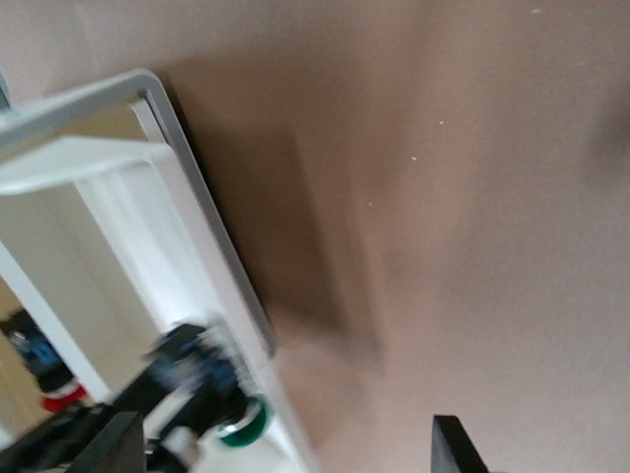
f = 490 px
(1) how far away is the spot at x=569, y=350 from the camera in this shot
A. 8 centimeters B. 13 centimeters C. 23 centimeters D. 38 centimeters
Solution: C.
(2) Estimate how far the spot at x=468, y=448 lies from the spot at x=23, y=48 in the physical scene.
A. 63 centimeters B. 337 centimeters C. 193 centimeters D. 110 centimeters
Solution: A.
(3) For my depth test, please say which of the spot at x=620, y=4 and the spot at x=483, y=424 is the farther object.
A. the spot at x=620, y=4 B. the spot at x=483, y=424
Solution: B.
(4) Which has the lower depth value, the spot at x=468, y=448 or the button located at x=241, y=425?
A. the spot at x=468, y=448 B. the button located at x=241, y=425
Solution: A.
